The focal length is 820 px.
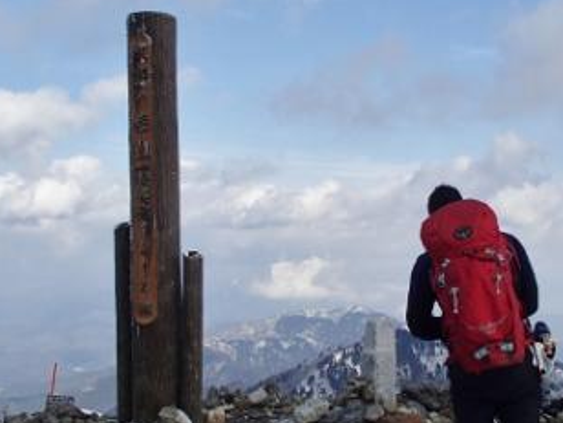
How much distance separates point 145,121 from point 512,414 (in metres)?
5.73

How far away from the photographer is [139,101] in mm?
9861

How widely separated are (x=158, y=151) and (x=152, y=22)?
1.51 metres

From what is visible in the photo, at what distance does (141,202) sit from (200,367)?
6.73 ft

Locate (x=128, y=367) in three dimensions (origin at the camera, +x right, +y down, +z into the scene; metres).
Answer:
(-1.81, 1.87, 10.17)

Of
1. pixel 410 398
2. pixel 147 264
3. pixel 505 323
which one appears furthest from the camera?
pixel 410 398

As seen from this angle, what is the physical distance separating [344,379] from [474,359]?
6.38 meters

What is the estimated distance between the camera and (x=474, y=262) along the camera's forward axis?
5818 mm

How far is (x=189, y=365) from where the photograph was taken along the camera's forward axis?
980 cm

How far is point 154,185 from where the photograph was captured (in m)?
9.80

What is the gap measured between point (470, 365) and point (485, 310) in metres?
0.42

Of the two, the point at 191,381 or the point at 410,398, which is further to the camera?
the point at 410,398

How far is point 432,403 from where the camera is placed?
1149 centimetres

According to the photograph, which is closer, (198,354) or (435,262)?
(435,262)

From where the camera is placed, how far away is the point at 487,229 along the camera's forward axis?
5.87m

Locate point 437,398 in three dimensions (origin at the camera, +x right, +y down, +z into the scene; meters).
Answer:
(2.27, 2.71, 11.76)

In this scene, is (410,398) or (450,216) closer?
(450,216)

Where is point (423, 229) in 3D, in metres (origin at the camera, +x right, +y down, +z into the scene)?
(1.06, 0.14, 6.03)

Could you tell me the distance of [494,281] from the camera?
5831mm

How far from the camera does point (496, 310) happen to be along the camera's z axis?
5.79 meters

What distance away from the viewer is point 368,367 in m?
10.5

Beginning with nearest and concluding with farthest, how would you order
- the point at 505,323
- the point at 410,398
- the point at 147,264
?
1. the point at 505,323
2. the point at 147,264
3. the point at 410,398

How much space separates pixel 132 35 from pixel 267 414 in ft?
16.8
